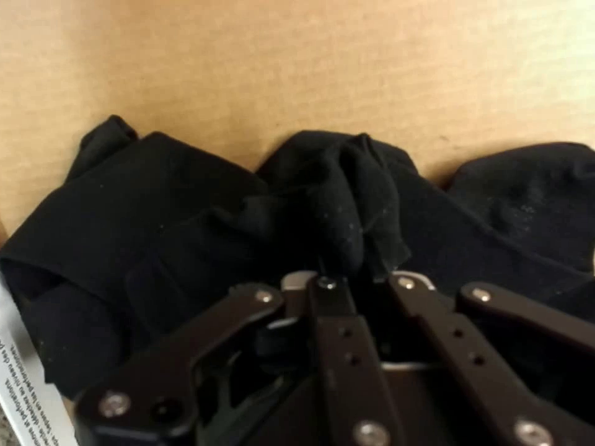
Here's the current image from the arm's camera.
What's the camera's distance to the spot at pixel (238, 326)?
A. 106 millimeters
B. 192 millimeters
A.
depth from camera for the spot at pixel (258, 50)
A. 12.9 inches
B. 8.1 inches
B.
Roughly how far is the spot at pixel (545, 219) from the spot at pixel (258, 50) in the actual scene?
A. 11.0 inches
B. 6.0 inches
B.
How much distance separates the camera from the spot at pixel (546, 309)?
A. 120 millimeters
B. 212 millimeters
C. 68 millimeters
A.
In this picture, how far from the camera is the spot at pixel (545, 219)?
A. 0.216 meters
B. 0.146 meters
A.
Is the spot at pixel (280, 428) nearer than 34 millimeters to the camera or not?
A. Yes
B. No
B.
